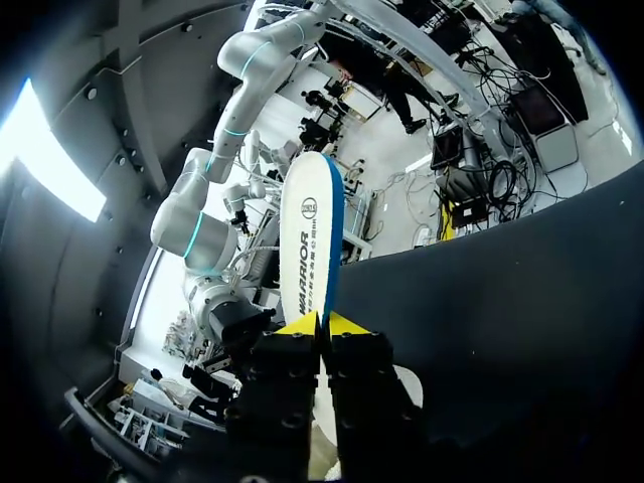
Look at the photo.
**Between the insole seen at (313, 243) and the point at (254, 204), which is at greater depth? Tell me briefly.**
the point at (254, 204)

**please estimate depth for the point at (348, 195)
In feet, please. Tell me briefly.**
The camera is 6.2 feet from the point at (348, 195).

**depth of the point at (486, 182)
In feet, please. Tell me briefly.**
Roughly 2.6 feet.

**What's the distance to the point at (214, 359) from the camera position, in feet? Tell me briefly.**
About 0.6 feet.

